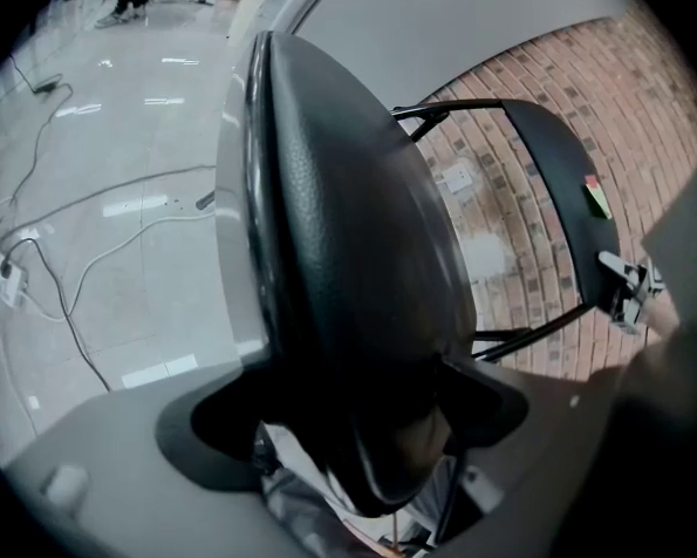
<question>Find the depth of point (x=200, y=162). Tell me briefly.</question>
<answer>From the lens, point (x=200, y=162) is about 37.7cm away.</answer>
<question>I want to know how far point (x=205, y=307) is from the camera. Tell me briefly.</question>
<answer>In this image, the depth of point (x=205, y=307) is roughly 35.0cm.</answer>
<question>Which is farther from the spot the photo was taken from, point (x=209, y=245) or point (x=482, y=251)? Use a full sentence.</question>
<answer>Out of point (x=209, y=245) and point (x=482, y=251), the one further from the camera is point (x=482, y=251).</answer>
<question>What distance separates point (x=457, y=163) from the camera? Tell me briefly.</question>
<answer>The picture puts point (x=457, y=163) at a depth of 48.9cm.</answer>
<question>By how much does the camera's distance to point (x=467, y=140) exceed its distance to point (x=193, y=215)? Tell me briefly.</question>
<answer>Point (x=467, y=140) sits deeper in the scene than point (x=193, y=215), by 7.7cm.</answer>
